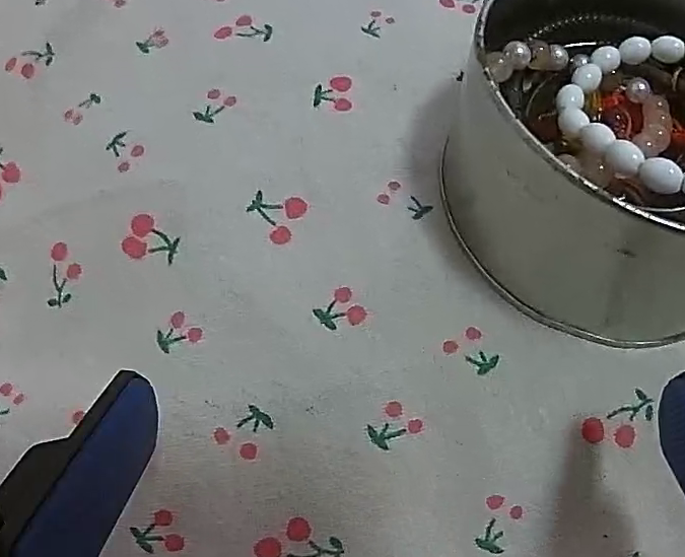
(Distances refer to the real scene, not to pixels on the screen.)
- d(point [236, 168], point [317, 81]): 38 millimetres
- point [101, 180] depth value: 171 millimetres
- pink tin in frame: No
- the round tin at [612, 252] camera depth: 118 millimetres
